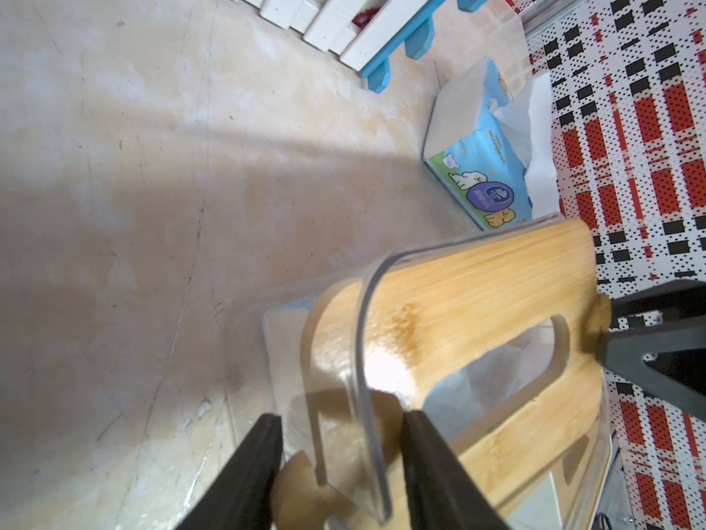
how far till the fingertips are even with the bamboo lid at (482, 283) Answer: about 3.8 cm
Tell me how to nudge the arm so it's aiming right at the bamboo lid at (482, 283). Answer: right 5.6 cm; up 2.8 cm
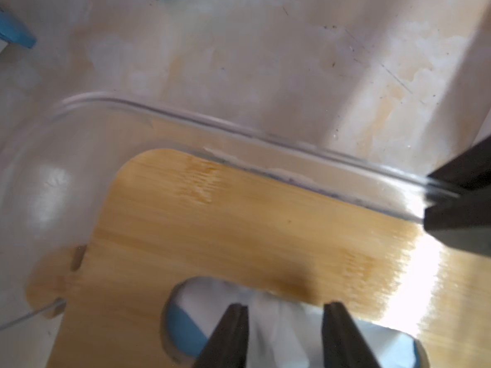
how far till the fingertips are even with the wooden lid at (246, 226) Answer: about 1.8 cm
Tell me how to nudge the arm so it's aiming right at the wooden lid. Answer: left 1.3 cm; up 2.3 cm
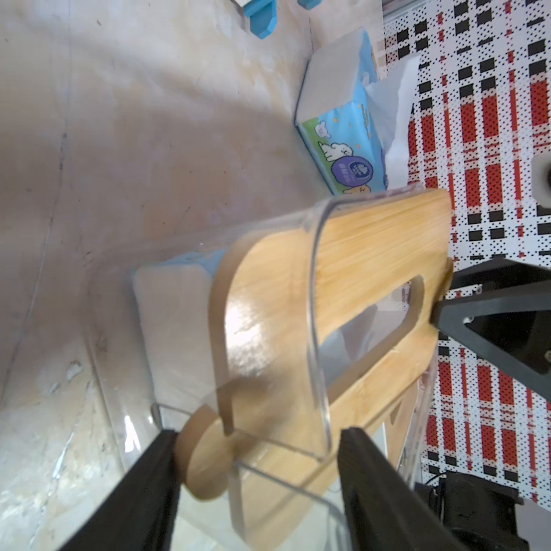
how far till the fingertips are even with the bamboo lid at (362, 257) Answer: about 4.4 cm
Tell me how to nudge the arm so it's aiming right at the bamboo lid at (362, 257). Answer: right 3.9 cm; up 4.0 cm
